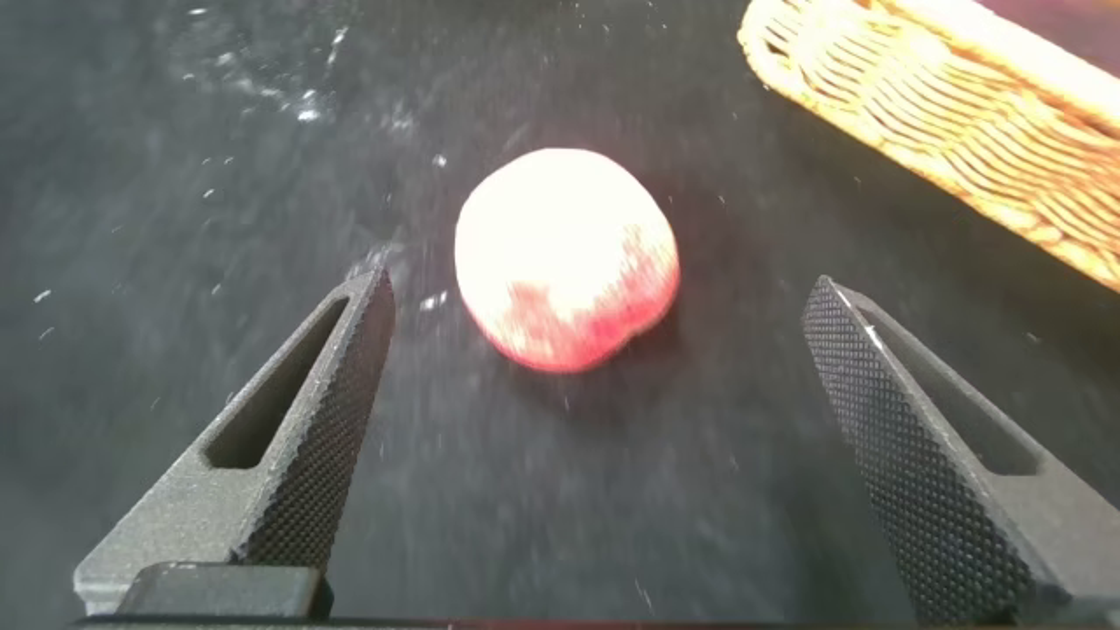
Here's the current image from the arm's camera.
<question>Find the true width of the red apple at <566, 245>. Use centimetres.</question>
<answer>My estimate is 6.2 centimetres.</answer>
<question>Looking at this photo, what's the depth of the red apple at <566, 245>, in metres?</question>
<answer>The camera is 0.151 metres from the red apple at <566, 245>.</answer>
